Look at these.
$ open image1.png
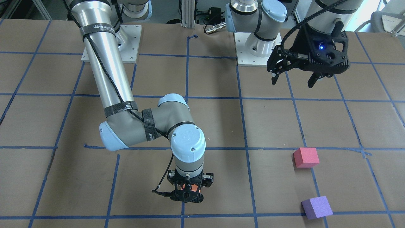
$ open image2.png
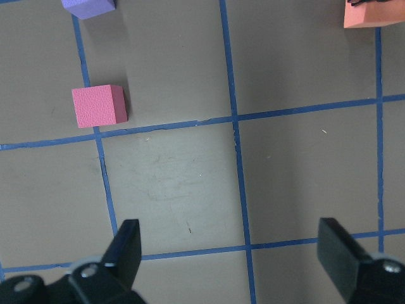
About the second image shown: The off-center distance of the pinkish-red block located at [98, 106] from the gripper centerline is 18.1 cm to the left.
